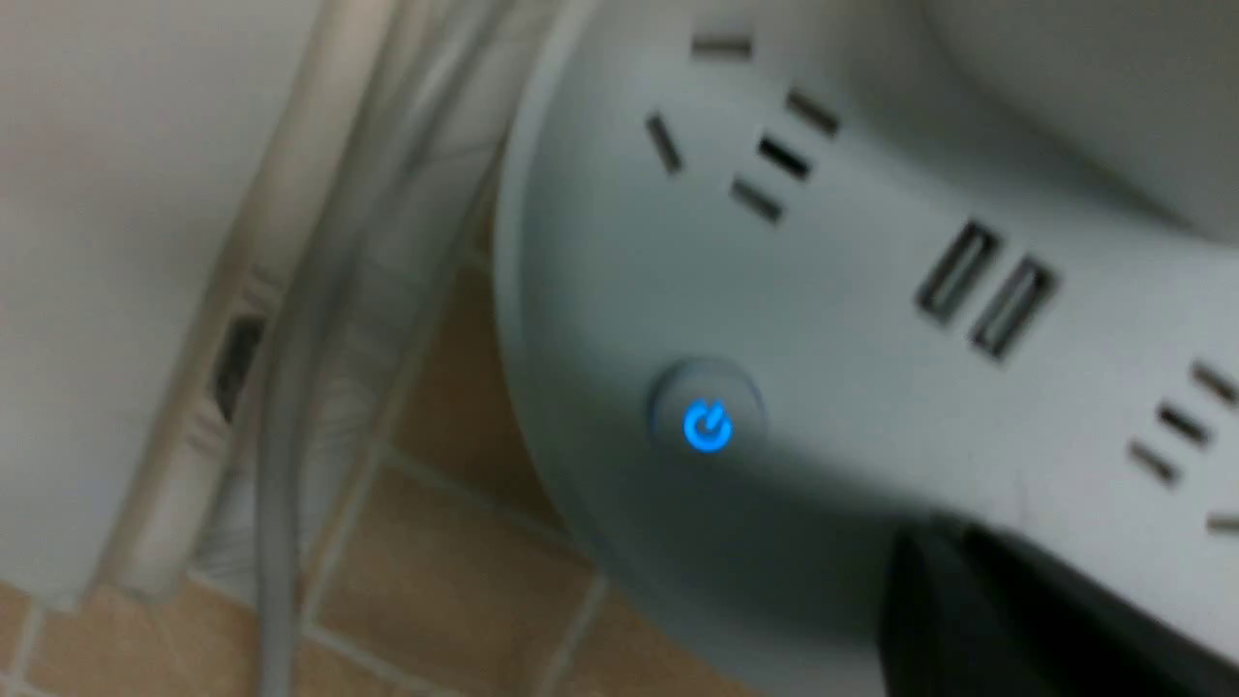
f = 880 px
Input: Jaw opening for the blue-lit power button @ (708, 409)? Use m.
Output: 0.016
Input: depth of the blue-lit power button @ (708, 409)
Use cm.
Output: 12.2
